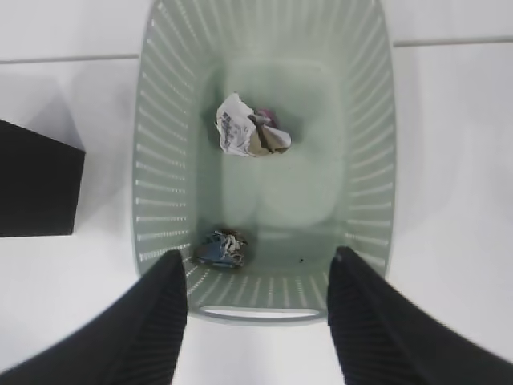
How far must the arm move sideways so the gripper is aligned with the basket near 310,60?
right by 2.0 in

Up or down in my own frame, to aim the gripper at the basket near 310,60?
up

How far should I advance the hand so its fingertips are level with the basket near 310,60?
around 9.5 in

